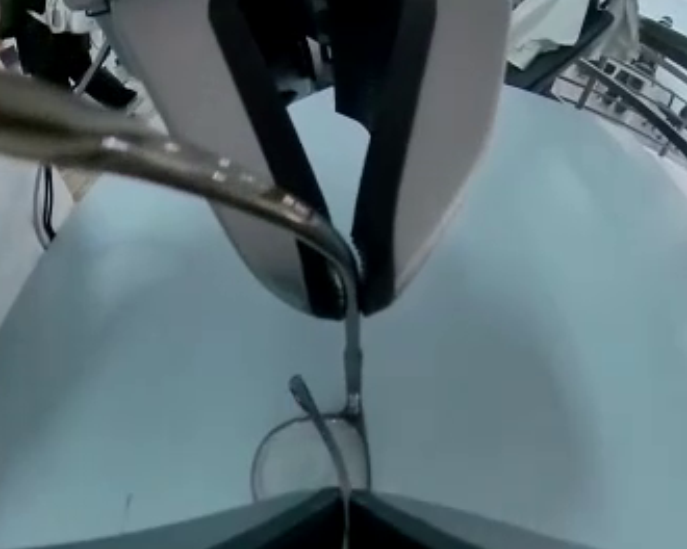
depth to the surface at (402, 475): 12.6cm
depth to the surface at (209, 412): 14.1cm
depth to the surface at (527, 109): 46.2cm
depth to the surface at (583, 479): 12.2cm
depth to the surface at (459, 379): 15.9cm
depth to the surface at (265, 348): 16.6cm
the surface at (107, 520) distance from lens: 10.1cm
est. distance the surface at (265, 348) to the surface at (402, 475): 9.8cm
